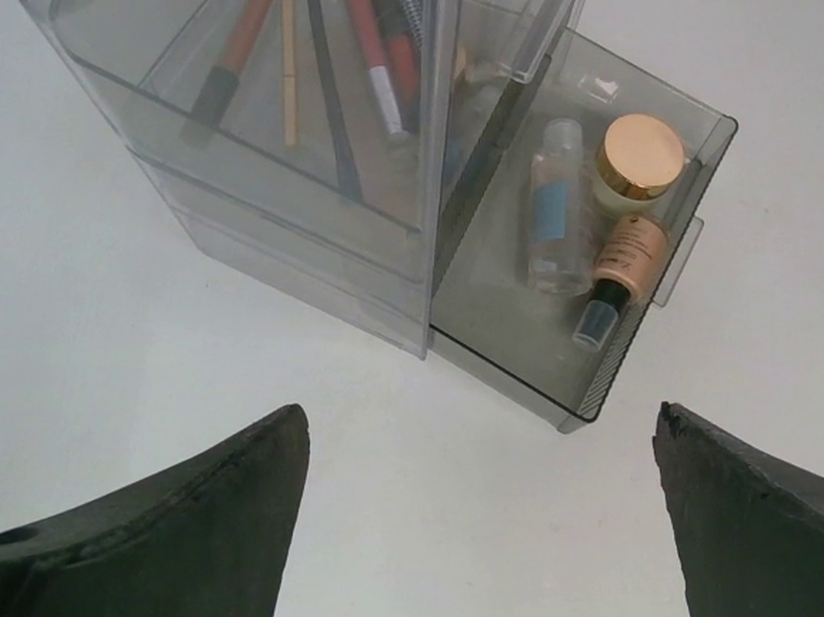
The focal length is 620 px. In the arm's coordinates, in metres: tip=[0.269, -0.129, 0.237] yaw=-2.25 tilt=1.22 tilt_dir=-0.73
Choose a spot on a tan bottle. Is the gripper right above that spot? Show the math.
Tan bottle: pixel (629, 263)
Where the gripper would land: (432, 499)
Gap right in the picture ~ 0.117 m
Gap up in the picture ~ 0.140 m
Picture right, in the arm's axes = (cos(yaw), sin(yaw)) = (cos(-2.25), sin(-2.25)) = (-0.628, -0.778)
Picture up, in the arm's axes = (-sin(yaw), cos(yaw)) = (0.778, -0.628)
Move = gap right * picture right + gap up * picture up = 0.117 * (-0.628, -0.778) + 0.140 * (0.778, -0.628) = (0.035, -0.179) m
Target = tip + move = (0.269, -0.129) + (0.035, -0.179) = (0.304, -0.308) m
Length of the move = sqrt(0.035**2 + (-0.179)**2) = 0.182 m
Lined up (within 0.02 m)? 0.182 >= 0.02, so no
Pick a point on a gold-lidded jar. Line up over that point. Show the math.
Gold-lidded jar: pixel (641, 153)
Where the gripper would land: (432, 499)
Gap right in the picture ~ 0.127 m
Gap up in the picture ~ 0.212 m
Picture right, in the arm's axes = (cos(yaw), sin(yaw)) = (cos(-2.25), sin(-2.25)) = (-0.628, -0.778)
Picture up, in the arm's axes = (-sin(yaw), cos(yaw)) = (0.778, -0.628)
Move = gap right * picture right + gap up * picture up = 0.127 * (-0.628, -0.778) + 0.212 * (0.778, -0.628) = (0.085, -0.232) m
Target = tip + move = (0.269, -0.129) + (0.085, -0.232) = (0.354, -0.361) m
Length of the move = sqrt(0.085**2 + (-0.232)**2) = 0.247 m
Lined up before moving (within 0.02 m)? 0.247 >= 0.02, so no
